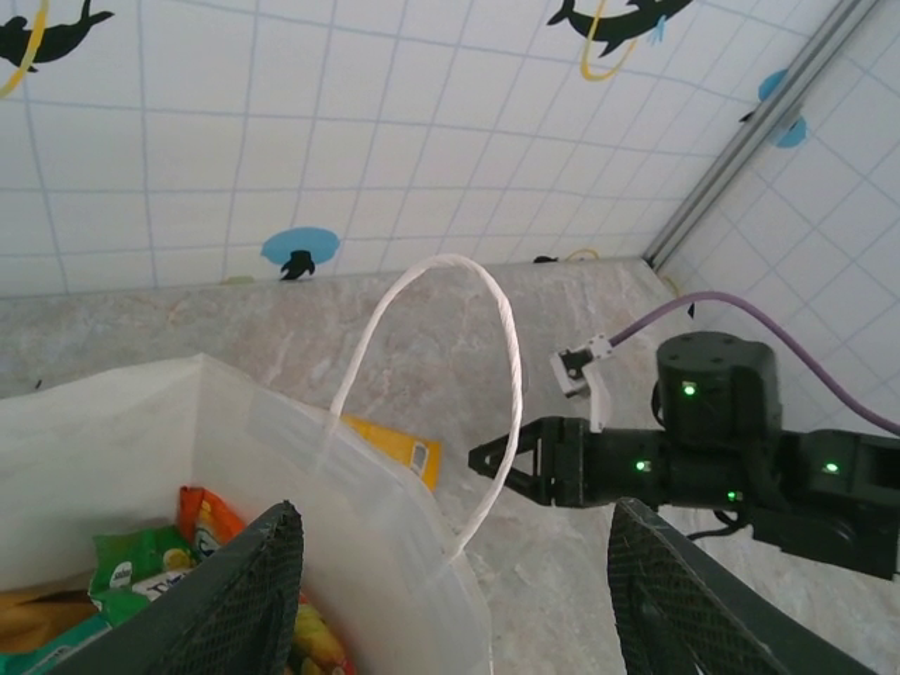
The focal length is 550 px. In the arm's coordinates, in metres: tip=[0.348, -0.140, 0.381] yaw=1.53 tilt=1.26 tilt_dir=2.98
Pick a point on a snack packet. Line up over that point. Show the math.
Snack packet: pixel (142, 563)
Spot straight below the gripper: below the picture
Gap right in the picture ≈ -0.084 m
Gap up in the picture ≈ 0.064 m
Picture right, in the arm's axes = (cos(yaw), sin(yaw)) = (cos(1.53), sin(1.53)) = (0.041, 0.999)
Picture up, in the arm's axes = (-sin(yaw), cos(yaw)) = (-0.999, 0.041)
Move = gap right × picture right + gap up × picture up = -0.084 × (0.041, 0.999) + 0.064 × (-0.999, 0.041) = (-0.067, -0.081) m
Goal = tip + move = (0.348, -0.140) + (-0.067, -0.081) = (0.281, -0.221) m
Length of the move = √((-0.067)² + (-0.081)²) = 0.105 m
Lined up to begin with (within 0.02 m)? 0.105 ≥ 0.02, so no
